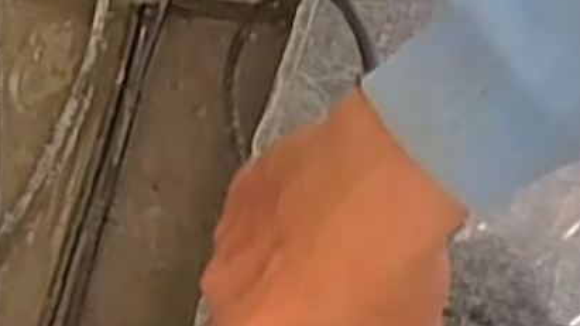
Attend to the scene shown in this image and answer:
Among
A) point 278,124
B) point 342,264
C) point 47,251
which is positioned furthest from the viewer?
point 47,251

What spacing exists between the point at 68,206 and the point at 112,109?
0.081m

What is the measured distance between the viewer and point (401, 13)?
62.6 centimetres

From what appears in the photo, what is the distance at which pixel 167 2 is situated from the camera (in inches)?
31.64

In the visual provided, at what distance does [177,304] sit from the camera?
751mm

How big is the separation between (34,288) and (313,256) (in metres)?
0.443

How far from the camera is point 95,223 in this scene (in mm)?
757

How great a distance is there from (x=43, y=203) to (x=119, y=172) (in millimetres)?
61

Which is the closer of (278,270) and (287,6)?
(278,270)

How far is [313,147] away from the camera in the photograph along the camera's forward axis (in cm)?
35.8

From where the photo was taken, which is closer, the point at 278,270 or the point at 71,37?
the point at 278,270

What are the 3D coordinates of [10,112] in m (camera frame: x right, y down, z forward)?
(-0.214, -0.039, 0.784)

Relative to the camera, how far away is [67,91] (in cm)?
80.5

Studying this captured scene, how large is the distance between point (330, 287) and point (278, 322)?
26mm

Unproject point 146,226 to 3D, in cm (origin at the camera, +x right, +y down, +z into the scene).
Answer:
(-10.7, 4.7, 76.9)

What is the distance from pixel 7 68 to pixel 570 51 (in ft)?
1.904

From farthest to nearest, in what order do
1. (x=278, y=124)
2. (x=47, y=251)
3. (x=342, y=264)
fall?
(x=47, y=251) > (x=278, y=124) > (x=342, y=264)

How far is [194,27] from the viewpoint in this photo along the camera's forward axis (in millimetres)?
826

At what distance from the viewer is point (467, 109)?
313 mm

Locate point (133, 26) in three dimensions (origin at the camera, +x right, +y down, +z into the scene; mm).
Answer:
(-126, -110, 829)

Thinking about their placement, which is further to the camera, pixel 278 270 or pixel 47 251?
pixel 47 251

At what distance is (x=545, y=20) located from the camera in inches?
11.91

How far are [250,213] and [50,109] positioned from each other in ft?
1.491
